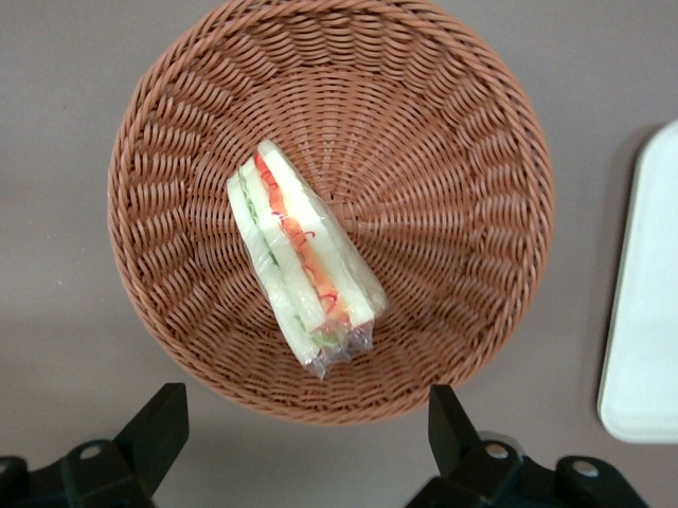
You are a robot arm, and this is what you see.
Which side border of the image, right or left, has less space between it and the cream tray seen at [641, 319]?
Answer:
Right.
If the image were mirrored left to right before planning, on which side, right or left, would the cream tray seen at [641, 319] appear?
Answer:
Left.
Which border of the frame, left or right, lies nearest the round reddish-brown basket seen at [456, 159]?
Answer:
Right.
